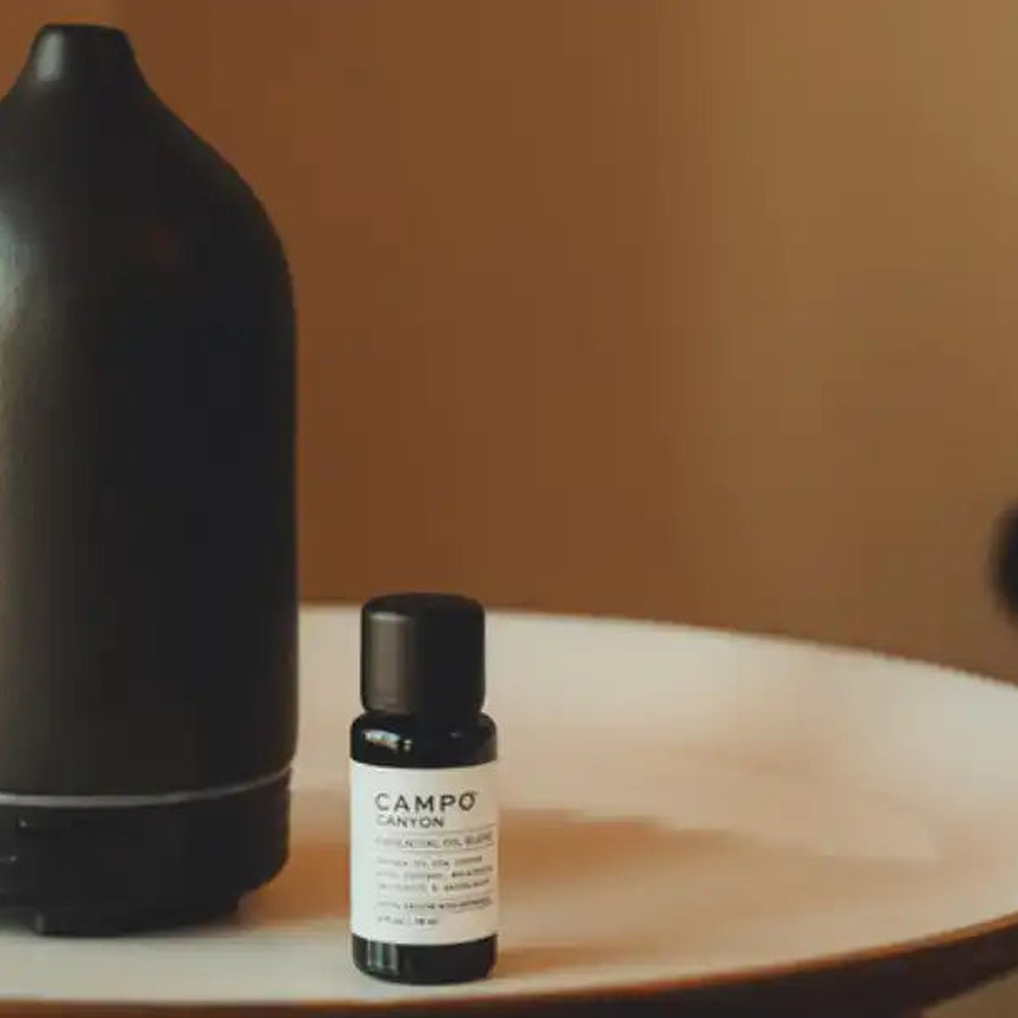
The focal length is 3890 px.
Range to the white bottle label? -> 73.6 cm
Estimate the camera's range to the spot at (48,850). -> 76.9 cm
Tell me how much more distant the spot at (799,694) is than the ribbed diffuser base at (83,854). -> 18.8 cm
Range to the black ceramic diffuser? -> 76.2 cm
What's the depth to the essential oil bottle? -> 73.5 cm
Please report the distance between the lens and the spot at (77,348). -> 75.7 cm
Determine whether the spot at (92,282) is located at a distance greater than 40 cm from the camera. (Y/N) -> Y
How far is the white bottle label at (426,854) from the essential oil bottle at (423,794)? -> 1.1 cm
